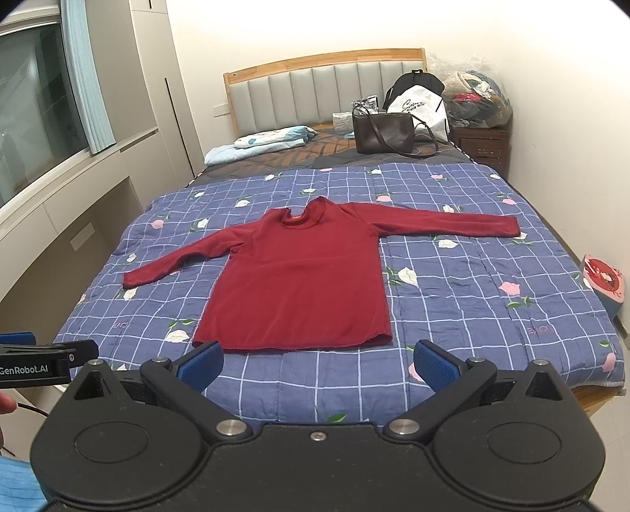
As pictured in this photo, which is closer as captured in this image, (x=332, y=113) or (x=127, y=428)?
(x=127, y=428)

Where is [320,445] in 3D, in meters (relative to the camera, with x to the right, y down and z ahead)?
(0.000, 0.035, 0.052)

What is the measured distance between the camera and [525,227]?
2.228ft

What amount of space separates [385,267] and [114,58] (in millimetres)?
2381

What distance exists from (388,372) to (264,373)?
0.212 m

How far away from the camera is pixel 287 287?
24.95 inches

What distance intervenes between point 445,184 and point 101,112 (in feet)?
7.810

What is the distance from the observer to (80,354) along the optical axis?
15.6 cm

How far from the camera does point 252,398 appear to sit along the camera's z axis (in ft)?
1.491

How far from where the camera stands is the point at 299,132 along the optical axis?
1.585 metres

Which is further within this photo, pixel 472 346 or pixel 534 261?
pixel 534 261

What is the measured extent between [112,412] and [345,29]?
7.984 feet

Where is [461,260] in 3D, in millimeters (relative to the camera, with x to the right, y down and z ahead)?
(331, -28, 628)

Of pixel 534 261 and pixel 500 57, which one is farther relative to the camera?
pixel 500 57

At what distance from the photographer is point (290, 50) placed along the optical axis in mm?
1766

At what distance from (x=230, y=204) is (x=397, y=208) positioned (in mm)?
597

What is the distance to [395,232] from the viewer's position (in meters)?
0.750

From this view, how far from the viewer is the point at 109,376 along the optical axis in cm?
6.9

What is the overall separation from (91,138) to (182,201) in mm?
1366

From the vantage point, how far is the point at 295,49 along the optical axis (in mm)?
1763

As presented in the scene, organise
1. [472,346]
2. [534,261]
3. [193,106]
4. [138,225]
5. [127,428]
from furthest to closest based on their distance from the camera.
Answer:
[193,106] > [138,225] > [534,261] > [472,346] > [127,428]

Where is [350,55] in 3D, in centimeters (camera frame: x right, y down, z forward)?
(22.5, -153.0, 166.1)

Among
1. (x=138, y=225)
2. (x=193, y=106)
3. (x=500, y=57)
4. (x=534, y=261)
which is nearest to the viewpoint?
(x=534, y=261)
